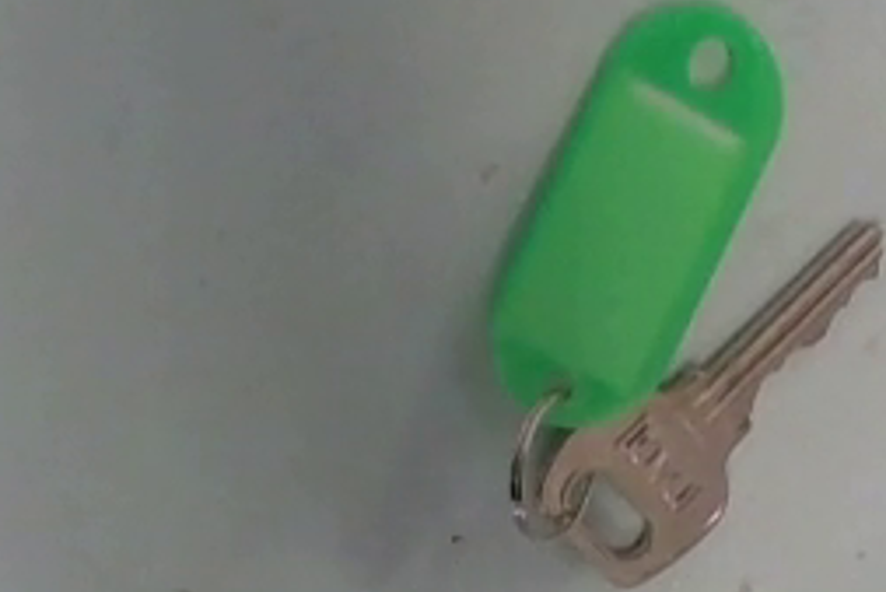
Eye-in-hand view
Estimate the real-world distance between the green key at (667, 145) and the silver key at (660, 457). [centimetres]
4 centimetres
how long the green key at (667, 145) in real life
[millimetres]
47 millimetres
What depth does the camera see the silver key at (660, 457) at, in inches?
7 inches
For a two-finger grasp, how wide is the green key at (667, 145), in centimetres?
2 centimetres
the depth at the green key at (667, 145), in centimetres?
15 centimetres
